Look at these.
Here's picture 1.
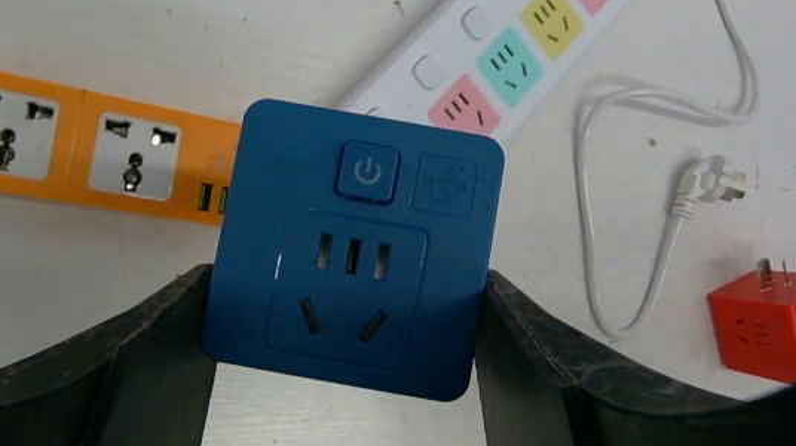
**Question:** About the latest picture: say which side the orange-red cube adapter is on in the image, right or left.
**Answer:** Right.

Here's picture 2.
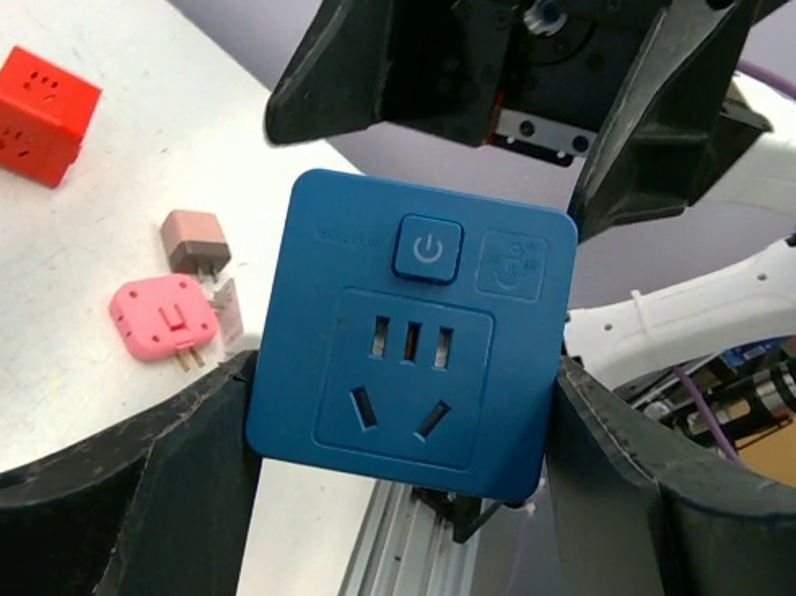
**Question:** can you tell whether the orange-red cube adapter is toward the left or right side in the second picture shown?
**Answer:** Left.

